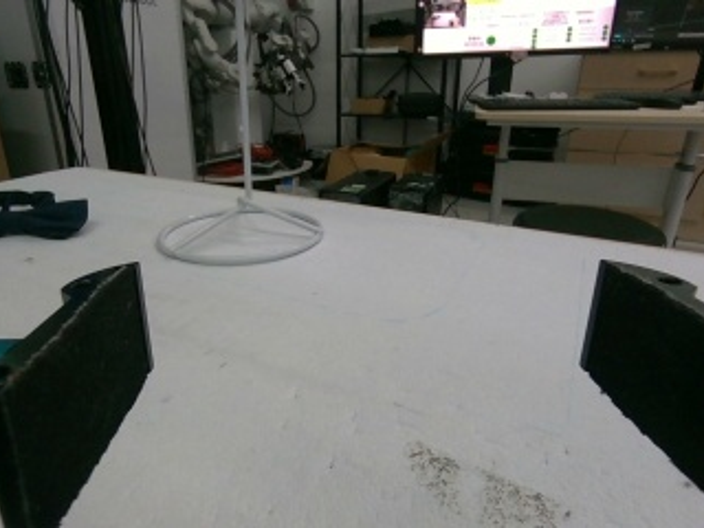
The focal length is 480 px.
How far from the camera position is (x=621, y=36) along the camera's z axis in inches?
61.39

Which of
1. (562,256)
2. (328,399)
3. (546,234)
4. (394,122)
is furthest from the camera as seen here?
(394,122)

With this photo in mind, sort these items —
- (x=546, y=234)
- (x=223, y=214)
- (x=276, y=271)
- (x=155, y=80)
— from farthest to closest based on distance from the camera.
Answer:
(x=155, y=80) > (x=223, y=214) > (x=546, y=234) > (x=276, y=271)

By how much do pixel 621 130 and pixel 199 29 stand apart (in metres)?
2.153

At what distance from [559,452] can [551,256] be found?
0.210m

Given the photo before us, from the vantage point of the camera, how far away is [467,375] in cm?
22.6

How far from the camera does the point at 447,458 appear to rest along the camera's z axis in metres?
0.178

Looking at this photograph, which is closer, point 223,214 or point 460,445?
point 460,445

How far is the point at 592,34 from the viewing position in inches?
60.66

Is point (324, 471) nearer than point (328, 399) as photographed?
Yes

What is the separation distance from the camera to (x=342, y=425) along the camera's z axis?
7.54 inches

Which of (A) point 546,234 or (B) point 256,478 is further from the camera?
(A) point 546,234

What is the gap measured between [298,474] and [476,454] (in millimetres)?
66

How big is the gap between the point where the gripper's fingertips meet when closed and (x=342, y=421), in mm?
100

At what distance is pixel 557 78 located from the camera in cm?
277.1

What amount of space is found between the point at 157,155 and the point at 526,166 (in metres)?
1.582

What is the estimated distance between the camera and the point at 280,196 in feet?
1.684

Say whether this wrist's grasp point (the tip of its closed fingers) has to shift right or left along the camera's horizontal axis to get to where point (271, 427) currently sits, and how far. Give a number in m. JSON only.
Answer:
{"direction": "left", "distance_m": 0.032}

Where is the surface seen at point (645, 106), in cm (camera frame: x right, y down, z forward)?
(85.2, -45.9, 145.5)

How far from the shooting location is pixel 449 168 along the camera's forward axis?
280.5 centimetres

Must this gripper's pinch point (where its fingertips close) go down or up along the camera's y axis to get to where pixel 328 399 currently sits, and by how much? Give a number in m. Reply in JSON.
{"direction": "down", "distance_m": 0.052}

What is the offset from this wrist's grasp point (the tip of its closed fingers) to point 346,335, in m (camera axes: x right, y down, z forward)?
(-0.003, 0.031, 0.142)

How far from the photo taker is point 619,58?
2140 mm

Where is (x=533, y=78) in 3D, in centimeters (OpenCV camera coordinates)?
(104.0, -107.2, 283.2)

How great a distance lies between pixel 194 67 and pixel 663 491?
2.891 m

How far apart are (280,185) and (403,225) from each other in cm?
237.5

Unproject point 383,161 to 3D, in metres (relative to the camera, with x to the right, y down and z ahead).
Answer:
(0.165, -0.544, 2.566)
